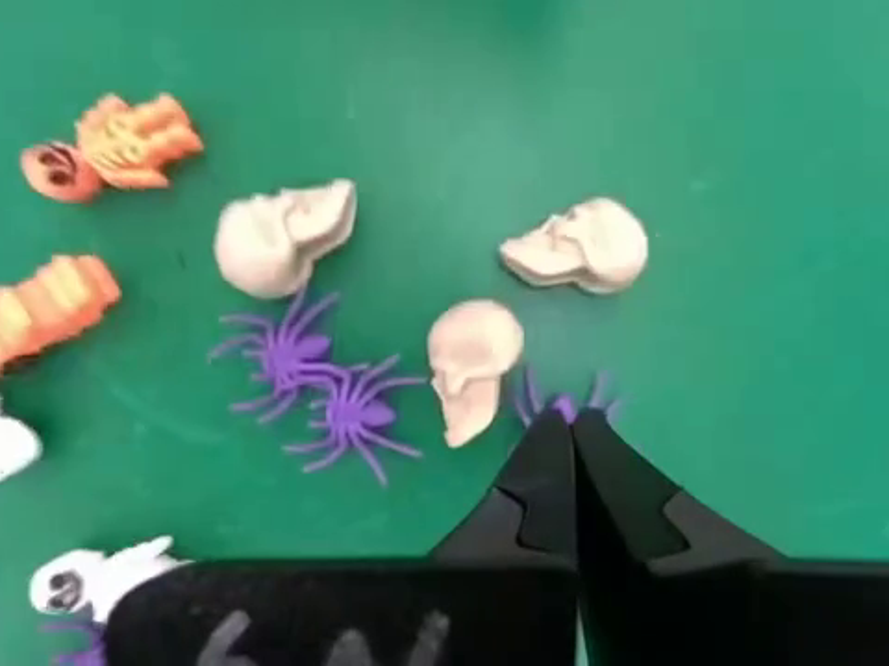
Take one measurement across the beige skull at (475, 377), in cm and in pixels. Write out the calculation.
Real size ≈ 3.3 cm
Edges: (475, 300), (475, 435)
Apparent size = 435 − 300 = 135 px
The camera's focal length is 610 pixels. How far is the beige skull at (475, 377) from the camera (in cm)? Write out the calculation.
Distance = focal length × real size ÷ apparent size = 610 × 3.3 ÷ 135 = 14.9 cm
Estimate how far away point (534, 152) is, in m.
0.160
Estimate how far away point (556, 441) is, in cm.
9.1
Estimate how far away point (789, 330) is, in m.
0.170
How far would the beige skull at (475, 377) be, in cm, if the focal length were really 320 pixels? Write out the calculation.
Distance = focal length × real size ÷ apparent size = 320 × 3.3 ÷ 135 = 7.8 cm
